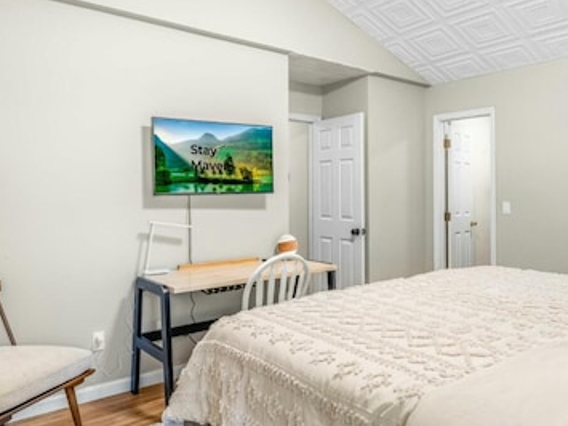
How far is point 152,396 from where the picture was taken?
3173 millimetres

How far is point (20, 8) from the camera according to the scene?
293 centimetres

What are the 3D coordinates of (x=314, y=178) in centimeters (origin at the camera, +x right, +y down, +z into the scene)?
(34, -35, 507)

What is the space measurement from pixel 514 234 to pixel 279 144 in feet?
7.23

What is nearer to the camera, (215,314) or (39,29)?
(39,29)

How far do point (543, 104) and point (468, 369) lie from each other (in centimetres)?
344

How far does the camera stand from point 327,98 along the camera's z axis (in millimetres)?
5011

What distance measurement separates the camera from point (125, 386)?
3272mm

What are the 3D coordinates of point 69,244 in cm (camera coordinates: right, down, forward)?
(-125, 19, 309)

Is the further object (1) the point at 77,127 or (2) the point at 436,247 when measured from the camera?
(2) the point at 436,247

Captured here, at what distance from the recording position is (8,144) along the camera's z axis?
2.90 m

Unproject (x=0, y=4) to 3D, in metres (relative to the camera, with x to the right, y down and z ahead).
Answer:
(-1.51, -1.13, 2.88)

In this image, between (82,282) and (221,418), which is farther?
(82,282)

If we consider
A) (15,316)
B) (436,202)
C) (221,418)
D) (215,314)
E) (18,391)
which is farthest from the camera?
(436,202)

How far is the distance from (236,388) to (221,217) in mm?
2196

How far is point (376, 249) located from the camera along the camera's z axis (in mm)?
4532

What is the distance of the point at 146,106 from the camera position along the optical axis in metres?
3.34

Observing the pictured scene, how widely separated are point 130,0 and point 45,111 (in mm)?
859

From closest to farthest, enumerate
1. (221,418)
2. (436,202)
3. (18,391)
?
(221,418), (18,391), (436,202)

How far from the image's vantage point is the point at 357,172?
454cm

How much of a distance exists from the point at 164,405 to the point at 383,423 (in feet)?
7.36

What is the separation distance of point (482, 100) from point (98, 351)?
3.69 m

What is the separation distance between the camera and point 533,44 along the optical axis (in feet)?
12.1
